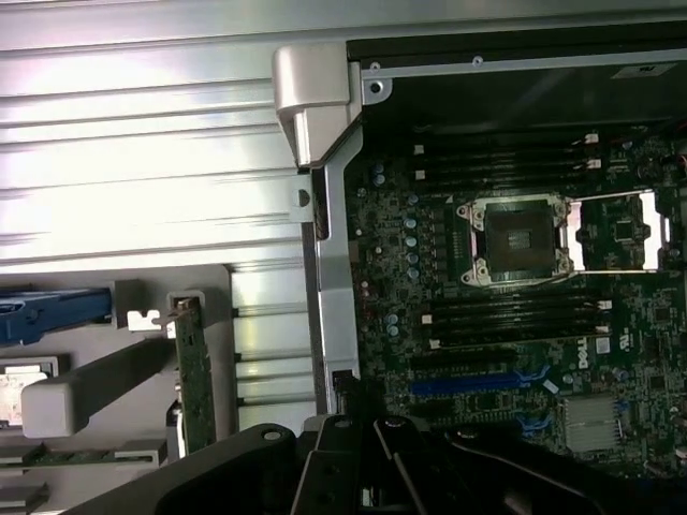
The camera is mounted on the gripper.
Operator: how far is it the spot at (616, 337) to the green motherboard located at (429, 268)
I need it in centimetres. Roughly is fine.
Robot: 17 cm
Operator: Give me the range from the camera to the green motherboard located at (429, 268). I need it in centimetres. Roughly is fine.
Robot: 35 cm
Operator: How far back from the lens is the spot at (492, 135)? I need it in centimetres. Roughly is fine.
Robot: 35 cm
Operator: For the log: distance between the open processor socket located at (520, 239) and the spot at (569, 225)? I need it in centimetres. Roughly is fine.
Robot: 4 cm
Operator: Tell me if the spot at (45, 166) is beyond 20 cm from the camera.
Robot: yep
